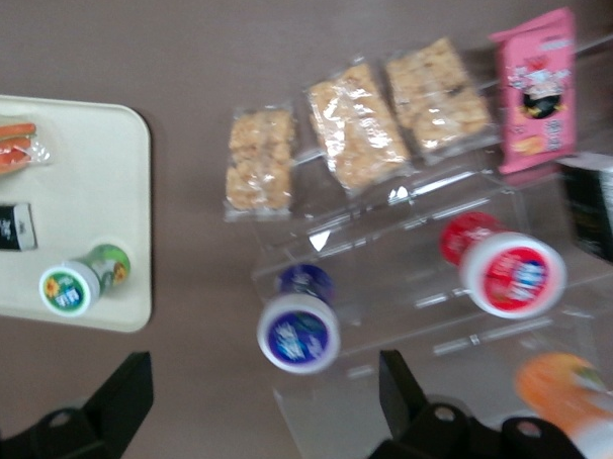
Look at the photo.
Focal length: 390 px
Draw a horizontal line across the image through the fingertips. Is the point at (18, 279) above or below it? above
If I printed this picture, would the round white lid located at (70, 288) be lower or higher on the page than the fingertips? higher
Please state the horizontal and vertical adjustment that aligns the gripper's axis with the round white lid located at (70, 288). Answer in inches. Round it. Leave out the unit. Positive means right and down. [-9, 2]
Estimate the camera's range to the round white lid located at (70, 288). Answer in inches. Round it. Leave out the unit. 15
